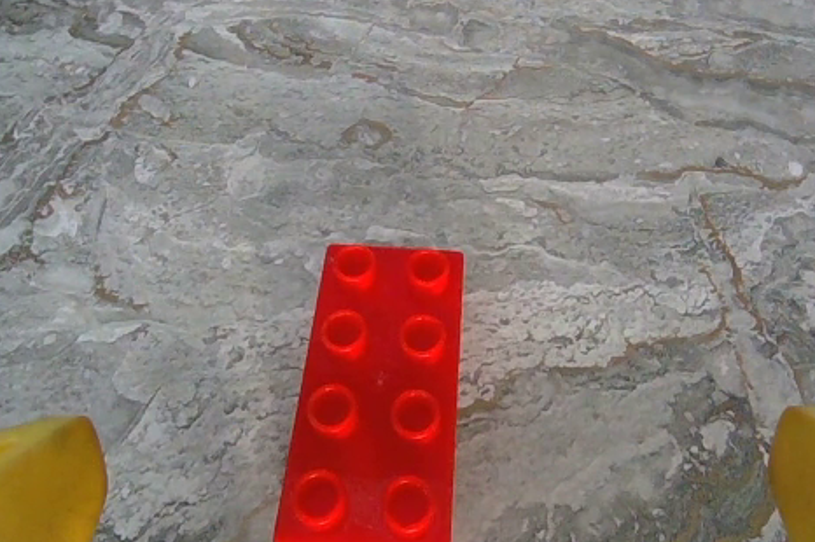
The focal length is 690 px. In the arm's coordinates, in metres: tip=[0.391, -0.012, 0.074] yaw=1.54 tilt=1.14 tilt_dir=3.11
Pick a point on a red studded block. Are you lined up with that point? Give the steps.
Red studded block: at (373, 409)
Going straight down, the gripper lands at: (438, 514)
Error right in the picture ≈ -0.013 m
Error up in the picture ≈ 0.019 m
Picture right, in the arm's axes = (cos(yaw), sin(yaw)) = (cos(1.54), sin(1.54)) = (0.031, 1.000)
Picture up, in the arm's axes = (-sin(yaw), cos(yaw)) = (-1.000, 0.031)
Move = error right × picture right + error up × picture up = -0.013 × (0.031, 1.000) + 0.019 × (-1.000, 0.031) = (-0.019, -0.012) m
Goal = tip + move = (0.391, -0.012) + (-0.019, -0.012) = (0.372, -0.024) m
Distance to move = √((-0.019)² + (-0.012)²) = 0.022 m
Lined up (within 0.02 m)? 0.022 ≥ 0.02, so no
